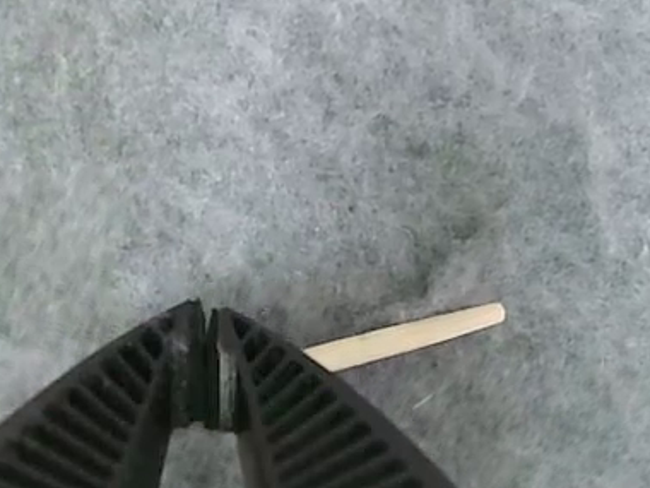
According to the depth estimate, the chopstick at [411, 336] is 16 cm from the camera.
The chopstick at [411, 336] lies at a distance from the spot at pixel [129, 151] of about 7 cm.
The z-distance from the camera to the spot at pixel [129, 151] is 15 cm.
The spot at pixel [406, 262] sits 17 cm from the camera.
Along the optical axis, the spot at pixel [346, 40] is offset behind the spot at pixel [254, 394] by 6 cm.
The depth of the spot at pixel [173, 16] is 16 cm.
